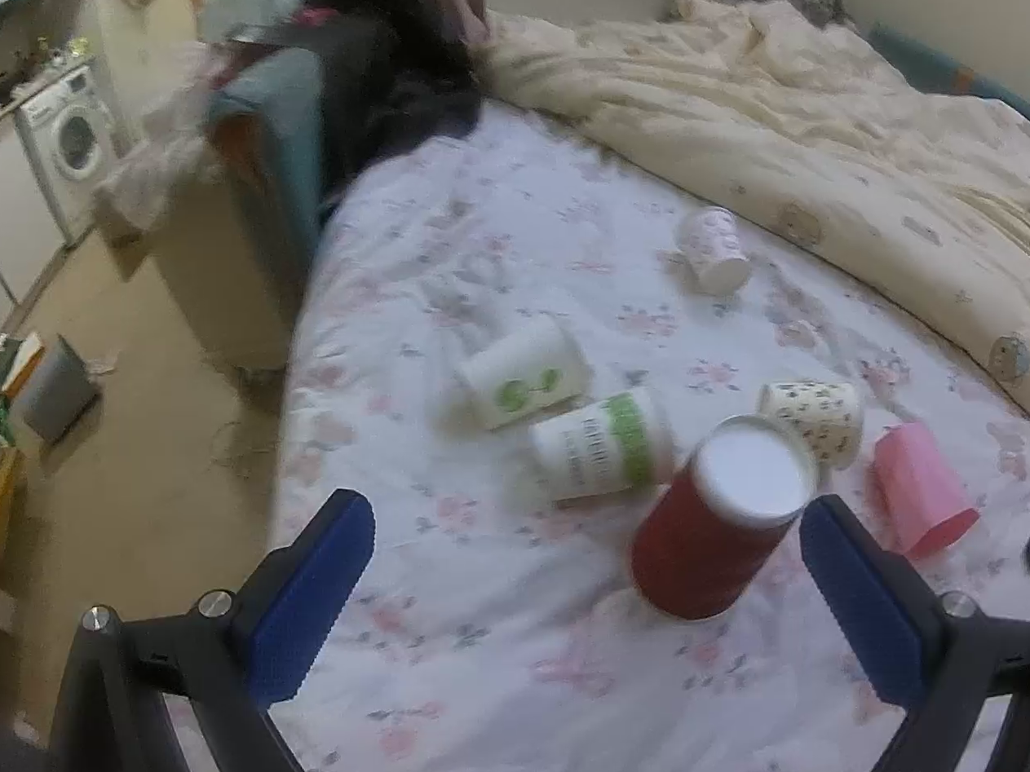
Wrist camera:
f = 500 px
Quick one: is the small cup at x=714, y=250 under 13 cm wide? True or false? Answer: True.
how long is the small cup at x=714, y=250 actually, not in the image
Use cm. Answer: 9.3
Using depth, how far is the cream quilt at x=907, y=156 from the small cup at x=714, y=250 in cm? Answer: 52.8
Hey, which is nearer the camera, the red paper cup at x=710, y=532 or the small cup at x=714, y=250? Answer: red paper cup
